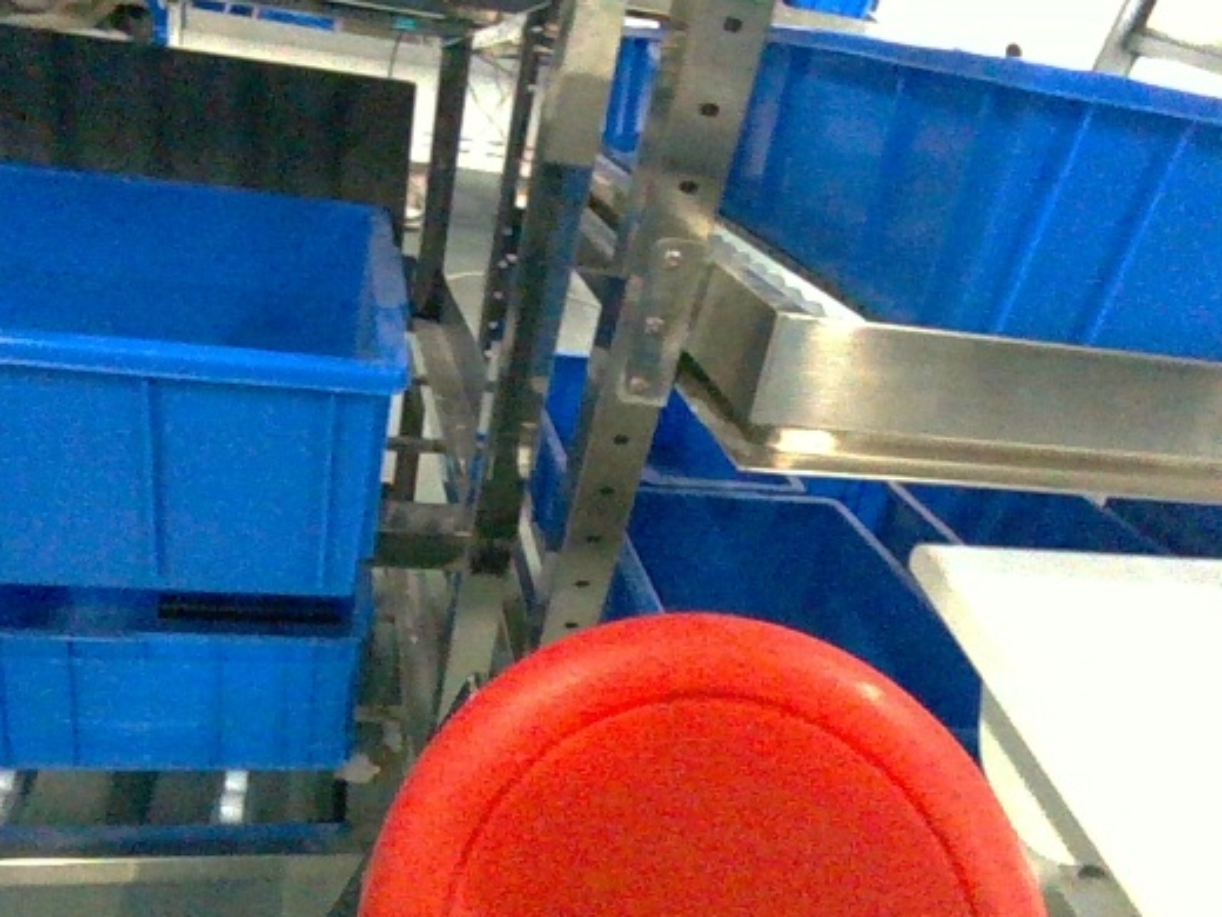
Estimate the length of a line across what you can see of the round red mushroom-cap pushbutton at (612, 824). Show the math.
True span ≈ 4.6 cm
Endpoints: (386, 824), (1009, 824)
Span in the image = 1009 - 386 = 623 px
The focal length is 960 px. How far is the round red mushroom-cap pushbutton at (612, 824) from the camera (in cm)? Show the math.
Distance from the camera = focal length * true span / span in the image = 960 * 4.6 / 623 = 7.1 cm
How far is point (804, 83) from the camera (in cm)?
77.5
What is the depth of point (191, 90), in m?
0.734
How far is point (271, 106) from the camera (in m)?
0.748
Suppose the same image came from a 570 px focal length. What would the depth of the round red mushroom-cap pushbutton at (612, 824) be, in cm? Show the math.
Distance from the camera = focal length * true span / span in the image = 570 * 4.6 / 623 = 4.2 cm
